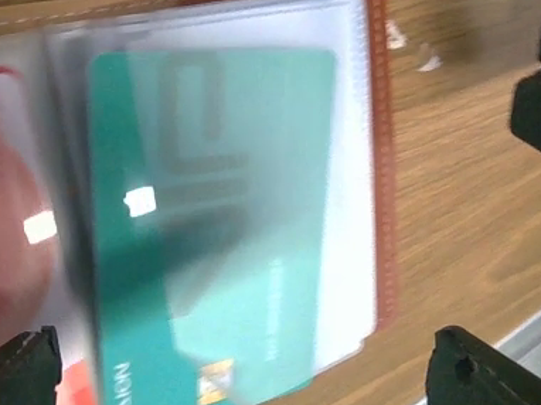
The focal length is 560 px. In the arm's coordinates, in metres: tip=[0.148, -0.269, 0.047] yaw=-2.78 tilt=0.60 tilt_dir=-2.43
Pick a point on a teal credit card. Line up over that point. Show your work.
Teal credit card: at (208, 142)
Going straight down, the gripper lands at: (173, 303)
Gap right in the picture ≈ 0.010 m
Gap up in the picture ≈ 0.034 m
Picture right, in the arm's axes = (cos(yaw), sin(yaw)) = (cos(-2.78), sin(-2.78)) = (-0.935, -0.354)
Picture up, in the arm's axes = (-sin(yaw), cos(yaw)) = (0.354, -0.935)
Move = gap right × picture right + gap up × picture up = 0.010 × (-0.935, -0.354) + 0.034 × (0.354, -0.935) = (0.003, -0.035) m
Goal = tip + move = (0.148, -0.269) + (0.003, -0.035) = (0.151, -0.304) m
Length of the move = √(0.003² + (-0.035)²) = 0.035 m
Lined up before the move (within 0.02 m)? 0.035 ≥ 0.02, so no
